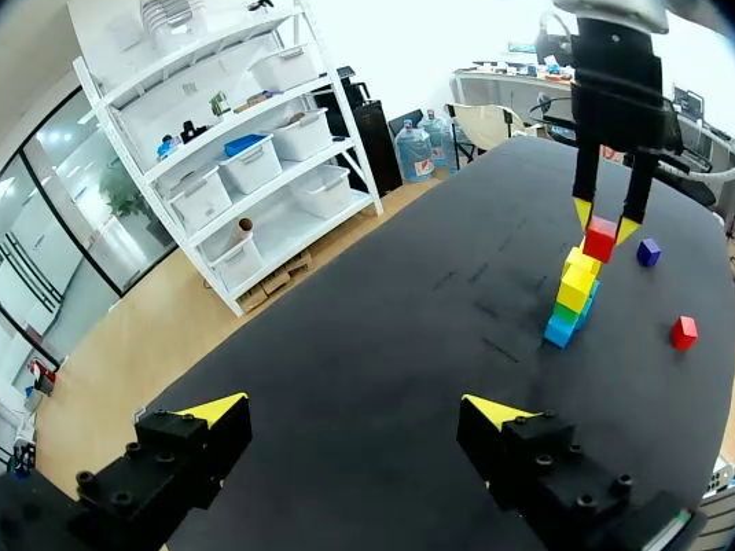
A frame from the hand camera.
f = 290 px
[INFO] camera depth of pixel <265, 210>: 73.2 inches
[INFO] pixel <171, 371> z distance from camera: 55.2 inches
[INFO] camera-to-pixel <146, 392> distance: 51.9 inches
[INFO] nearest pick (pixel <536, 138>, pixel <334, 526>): pixel <334, 526>
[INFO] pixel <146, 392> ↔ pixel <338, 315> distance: 69.4 inches
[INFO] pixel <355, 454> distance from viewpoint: 10.2 inches
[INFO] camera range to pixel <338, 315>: 15.9 inches
